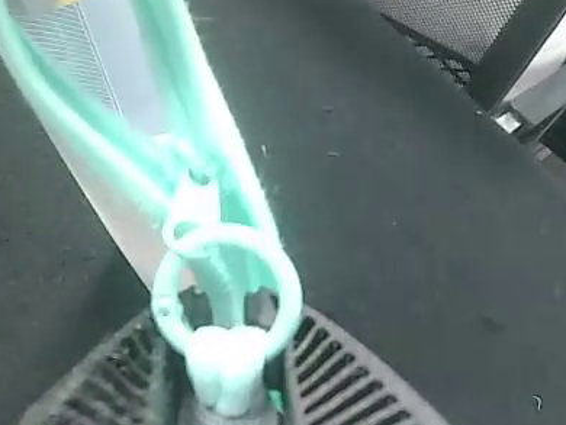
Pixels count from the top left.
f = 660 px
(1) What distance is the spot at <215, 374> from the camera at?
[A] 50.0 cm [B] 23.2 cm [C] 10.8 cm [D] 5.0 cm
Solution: [C] 10.8 cm
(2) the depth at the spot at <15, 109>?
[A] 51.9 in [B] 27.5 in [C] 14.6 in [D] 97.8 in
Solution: [C] 14.6 in
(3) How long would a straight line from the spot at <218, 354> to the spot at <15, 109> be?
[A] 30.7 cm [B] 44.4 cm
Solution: [A] 30.7 cm
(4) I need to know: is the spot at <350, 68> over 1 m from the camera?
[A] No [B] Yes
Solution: [A] No
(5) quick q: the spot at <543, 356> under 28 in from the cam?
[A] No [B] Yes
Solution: [B] Yes
